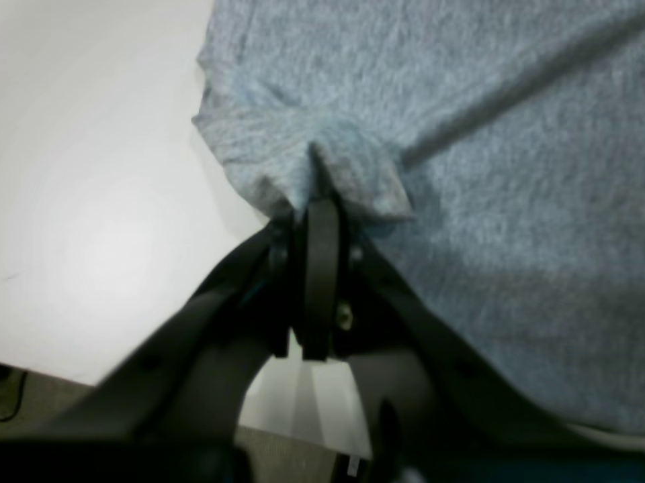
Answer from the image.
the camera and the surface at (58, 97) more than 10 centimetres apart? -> yep
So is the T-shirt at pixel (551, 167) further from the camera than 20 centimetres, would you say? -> nope
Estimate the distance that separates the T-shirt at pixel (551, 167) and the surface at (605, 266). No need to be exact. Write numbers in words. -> four centimetres
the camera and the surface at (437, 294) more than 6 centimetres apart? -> yep
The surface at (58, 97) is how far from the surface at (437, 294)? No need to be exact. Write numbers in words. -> eighteen centimetres
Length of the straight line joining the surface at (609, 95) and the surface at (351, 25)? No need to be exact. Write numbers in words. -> ten centimetres
